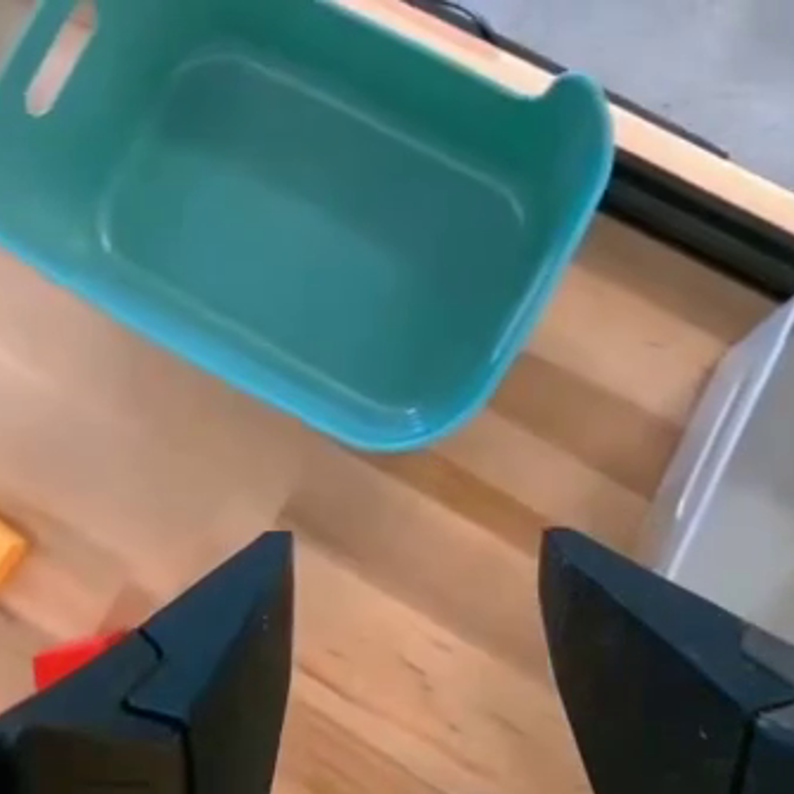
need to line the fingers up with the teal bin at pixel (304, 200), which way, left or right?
Left.

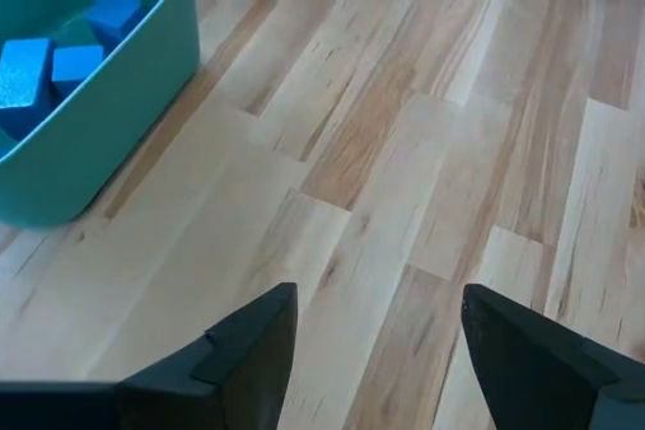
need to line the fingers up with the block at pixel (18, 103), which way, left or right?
Left.

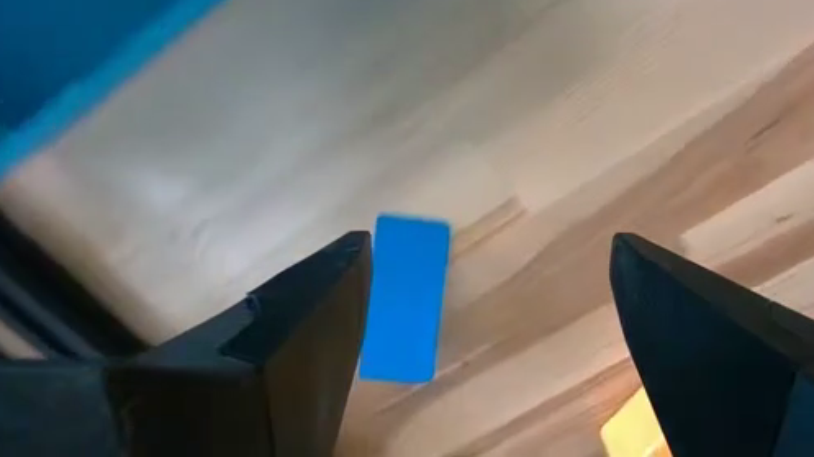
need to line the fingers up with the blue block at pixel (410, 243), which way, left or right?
Left.

